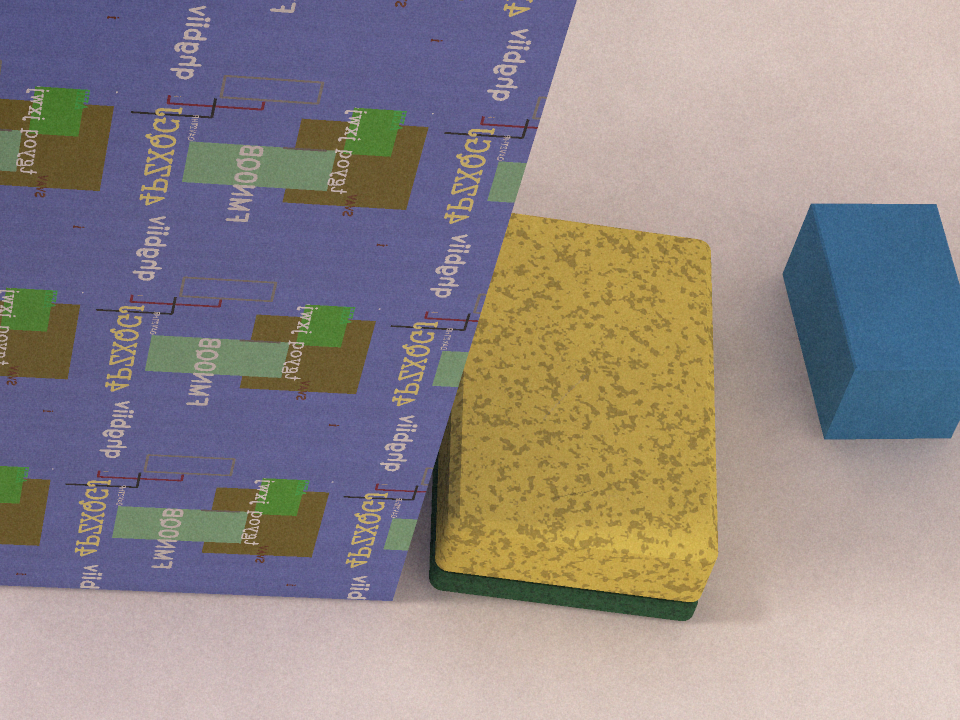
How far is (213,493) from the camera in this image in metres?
0.71

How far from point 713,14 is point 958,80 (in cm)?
6.0

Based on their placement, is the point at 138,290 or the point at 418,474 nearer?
the point at 138,290

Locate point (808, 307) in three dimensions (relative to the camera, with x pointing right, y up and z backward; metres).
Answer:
(0.072, 0.011, -0.801)

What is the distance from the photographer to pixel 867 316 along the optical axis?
78.1 cm

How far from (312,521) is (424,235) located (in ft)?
0.29

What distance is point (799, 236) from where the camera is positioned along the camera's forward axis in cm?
80.6

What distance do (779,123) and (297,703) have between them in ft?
0.66

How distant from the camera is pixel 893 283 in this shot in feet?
2.59

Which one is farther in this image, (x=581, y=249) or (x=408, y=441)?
(x=581, y=249)

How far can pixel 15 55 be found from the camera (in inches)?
23.84

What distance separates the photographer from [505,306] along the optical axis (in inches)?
30.14

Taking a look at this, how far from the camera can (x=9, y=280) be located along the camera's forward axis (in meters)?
0.65

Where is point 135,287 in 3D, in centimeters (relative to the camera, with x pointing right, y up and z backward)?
(-6.2, 1.3, -65.6)

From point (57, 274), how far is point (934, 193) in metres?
0.26

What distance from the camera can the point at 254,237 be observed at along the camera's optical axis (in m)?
0.65

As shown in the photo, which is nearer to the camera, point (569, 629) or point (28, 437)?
point (28, 437)
